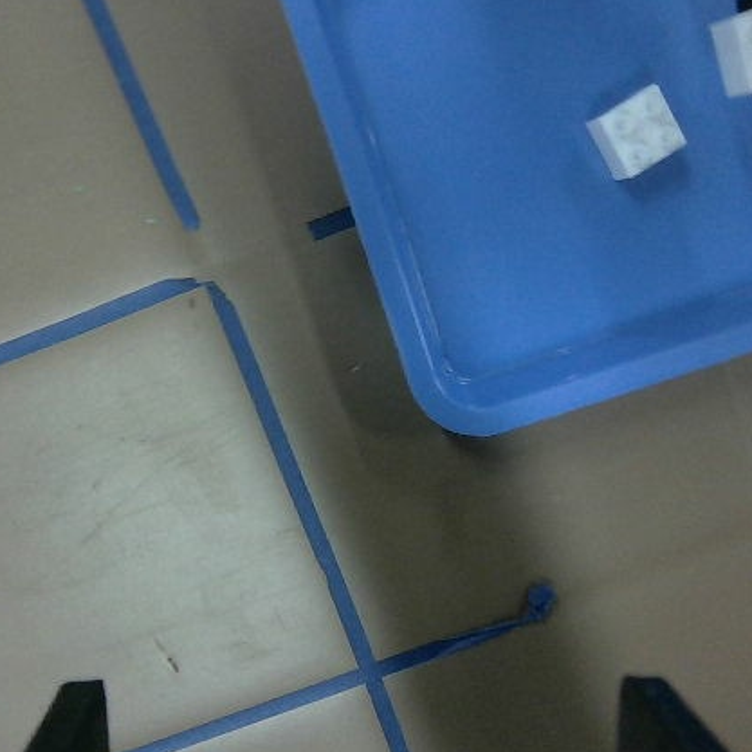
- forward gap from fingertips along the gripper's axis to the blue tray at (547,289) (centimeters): 28.7
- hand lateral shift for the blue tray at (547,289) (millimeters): right 116
